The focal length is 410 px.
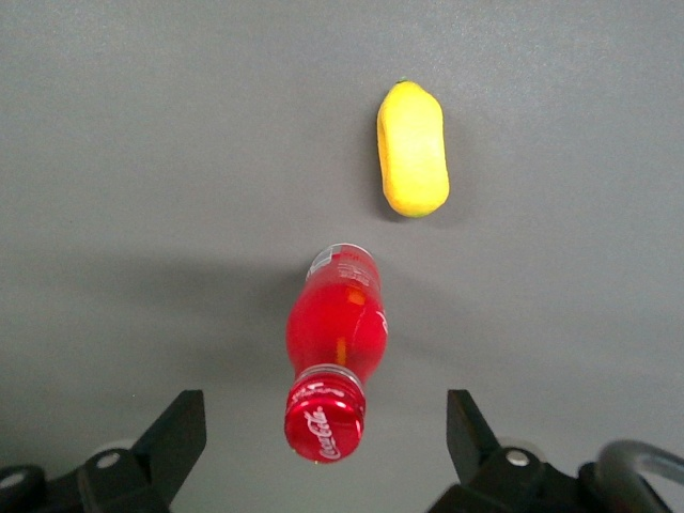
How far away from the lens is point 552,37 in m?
0.28

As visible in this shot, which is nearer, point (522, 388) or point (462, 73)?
point (462, 73)

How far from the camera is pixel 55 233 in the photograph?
309 millimetres

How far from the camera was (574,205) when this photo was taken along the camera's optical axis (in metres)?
0.30

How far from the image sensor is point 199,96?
0.29 m

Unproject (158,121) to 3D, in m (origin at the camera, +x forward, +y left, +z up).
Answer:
(0.291, 0.134, 0.097)

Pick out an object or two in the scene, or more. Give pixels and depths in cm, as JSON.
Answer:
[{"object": "lemon", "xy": [413, 149], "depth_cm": 25.2}, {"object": "coke bottle", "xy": [332, 331], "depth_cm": 17.7}]

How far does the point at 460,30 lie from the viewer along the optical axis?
278mm

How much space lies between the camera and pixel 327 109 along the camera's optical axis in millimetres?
289

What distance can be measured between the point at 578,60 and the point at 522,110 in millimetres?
49

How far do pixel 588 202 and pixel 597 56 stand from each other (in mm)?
101

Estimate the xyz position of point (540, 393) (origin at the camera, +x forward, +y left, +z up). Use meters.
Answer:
(0.340, -0.161, -0.114)

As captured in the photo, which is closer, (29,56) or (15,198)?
(29,56)

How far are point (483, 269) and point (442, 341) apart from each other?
0.215 feet

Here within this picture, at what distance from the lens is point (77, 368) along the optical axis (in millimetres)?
334

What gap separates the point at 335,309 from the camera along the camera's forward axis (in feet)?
0.63

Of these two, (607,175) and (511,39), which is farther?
(607,175)

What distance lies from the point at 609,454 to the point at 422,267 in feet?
0.79
